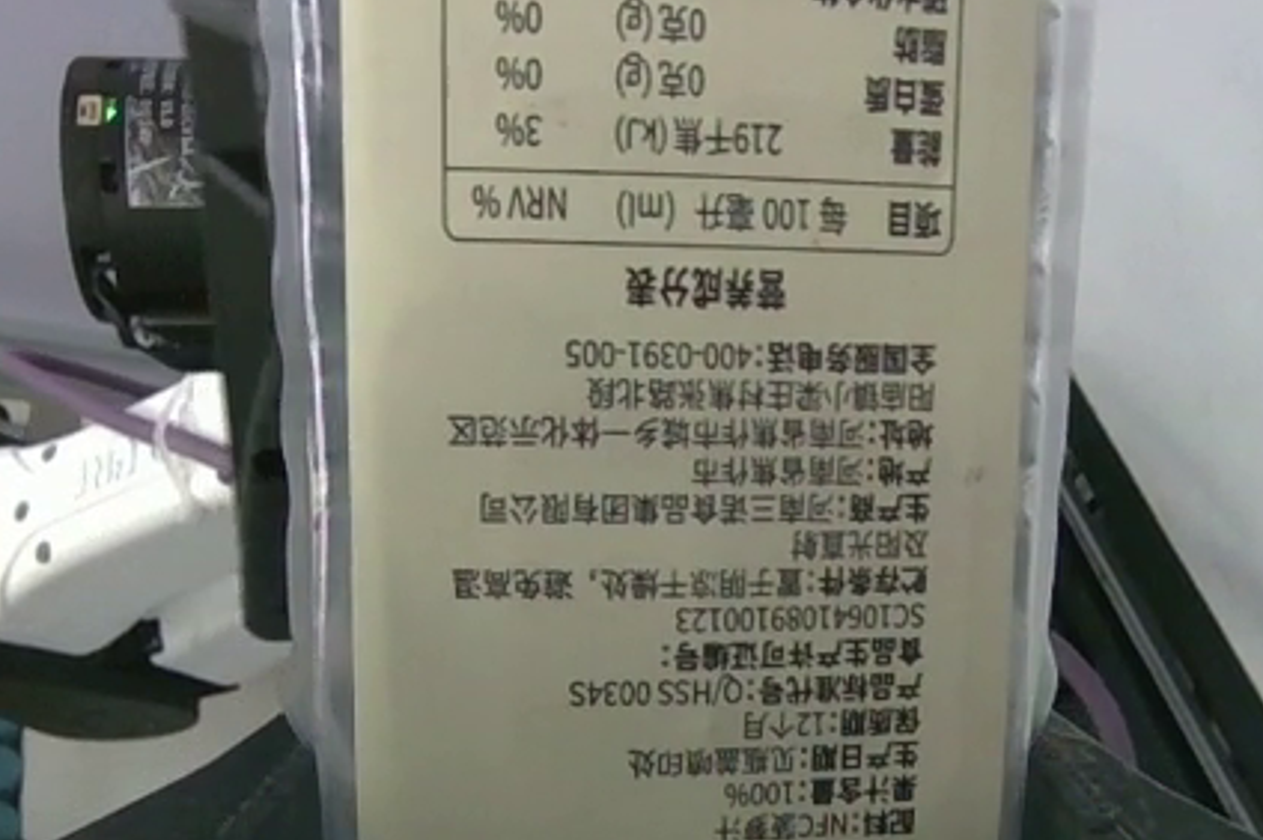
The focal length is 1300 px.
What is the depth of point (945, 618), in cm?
10.9
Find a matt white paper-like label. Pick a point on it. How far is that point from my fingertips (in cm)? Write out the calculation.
Where the fingertips would meet: at (681, 699), depth: about 14.9 cm
Matt white paper-like label: at (695, 22), depth: about 10.1 cm
Forward = object depth - fingertip depth = 10.1 - 14.9 = -4.8 cm
Right of the fingertips: about 0.2 cm
Down from the fingertips: about -5.9 cm
Total distance = sqrt(forward^2 + right^2 + down^2) = sqrt((-4.8)^2 + 0.2^2 + (-5.9)^2) = 7.6 cm
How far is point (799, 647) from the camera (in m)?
0.11
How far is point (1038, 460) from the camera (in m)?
0.11
